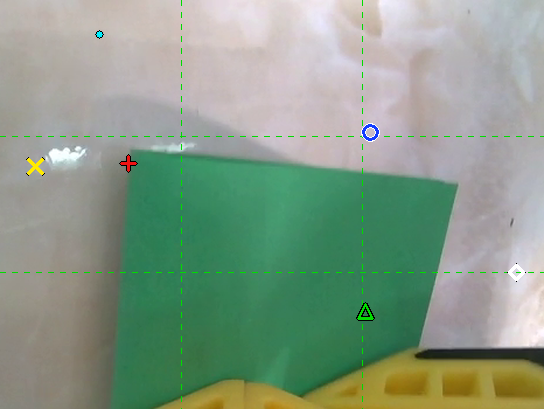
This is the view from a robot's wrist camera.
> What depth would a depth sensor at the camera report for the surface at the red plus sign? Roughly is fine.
I'd estimate 8 cm.
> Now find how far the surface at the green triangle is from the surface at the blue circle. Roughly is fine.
It's about 4 cm.
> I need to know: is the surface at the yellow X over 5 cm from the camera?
Yes
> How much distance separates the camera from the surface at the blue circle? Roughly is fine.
It's 11 cm away.
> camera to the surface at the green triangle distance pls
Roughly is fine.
Looks like 12 cm.
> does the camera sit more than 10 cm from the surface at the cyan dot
No
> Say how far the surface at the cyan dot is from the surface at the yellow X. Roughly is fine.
About 2 cm.
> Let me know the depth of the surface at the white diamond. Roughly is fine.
Depth: 17 cm.
